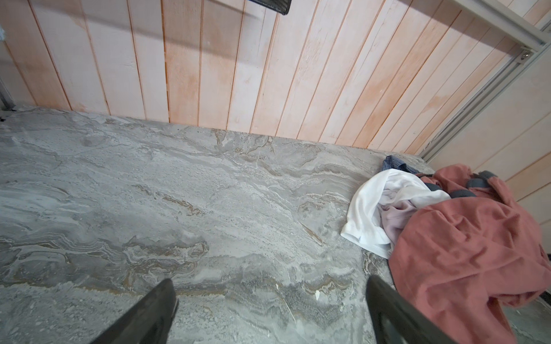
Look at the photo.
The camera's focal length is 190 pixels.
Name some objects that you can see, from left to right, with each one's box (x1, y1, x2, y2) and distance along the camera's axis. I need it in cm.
white cloth: [341, 169, 450, 259]; 36.6 cm
red cloth: [389, 165, 551, 344]; 28.5 cm

